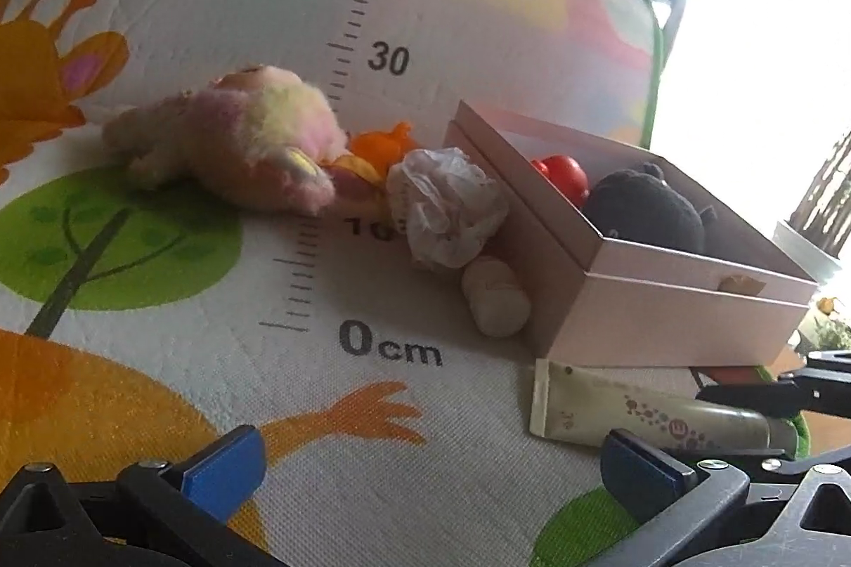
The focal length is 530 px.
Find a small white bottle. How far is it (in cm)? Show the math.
Pixel: (497, 299)
Edge pixels: (472, 261), (515, 333)
Apparent span = √((515 - 472)² + (333 - 261)²) = 84 px
Physical span ≈ 4.1 cm
Distance from the camera = focal length × physical span / apparent span = 530 × 4.1 / 84 = 25.9 cm
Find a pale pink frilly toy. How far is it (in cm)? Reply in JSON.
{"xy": [255, 138], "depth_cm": 23.5}
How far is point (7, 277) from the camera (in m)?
0.173
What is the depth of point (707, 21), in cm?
213.1
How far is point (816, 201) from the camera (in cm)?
146.2
